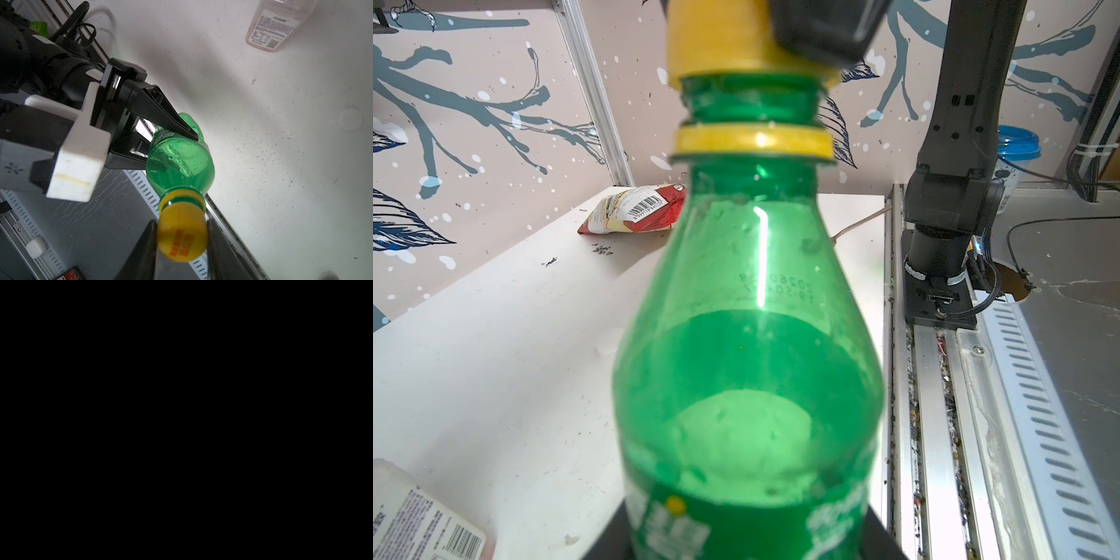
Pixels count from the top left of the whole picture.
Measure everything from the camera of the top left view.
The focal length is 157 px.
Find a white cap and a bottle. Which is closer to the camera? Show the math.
White cap: at (350, 119), depth ≈ 30.0 cm
Bottle: at (179, 159), depth ≈ 12.9 cm
Depths: 12.9 < 30.0
Closer: bottle
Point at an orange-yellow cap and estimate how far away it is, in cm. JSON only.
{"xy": [181, 236], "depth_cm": 7.9}
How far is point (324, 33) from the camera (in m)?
0.29
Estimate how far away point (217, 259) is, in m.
0.07
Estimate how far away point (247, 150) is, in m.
0.34
